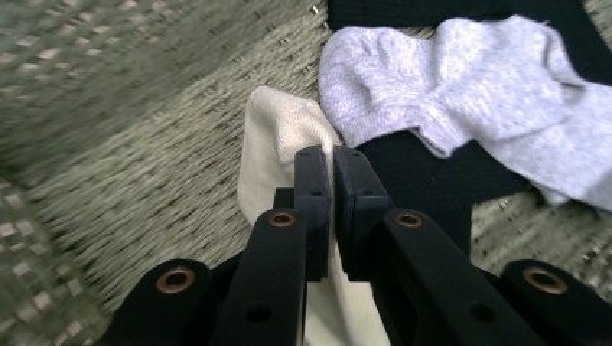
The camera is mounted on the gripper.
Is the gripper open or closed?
The gripper is closed, with its jaws pinched together.
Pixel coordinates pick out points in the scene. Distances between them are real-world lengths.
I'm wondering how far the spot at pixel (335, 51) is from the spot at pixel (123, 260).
My estimate is 6.2 in.
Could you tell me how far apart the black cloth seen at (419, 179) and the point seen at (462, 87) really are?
That's roughly 2.1 in.
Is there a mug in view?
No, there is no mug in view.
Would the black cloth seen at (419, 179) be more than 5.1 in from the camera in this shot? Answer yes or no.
yes
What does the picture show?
A black gripper pinches a cream sock-like cloth on a woven surface, next to a light grey sock-like item and a black cloth.
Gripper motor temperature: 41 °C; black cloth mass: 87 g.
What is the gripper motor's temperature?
The gripper motor's temperature is 41 °C.
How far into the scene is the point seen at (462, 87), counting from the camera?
I'd estimate 6.5 in.
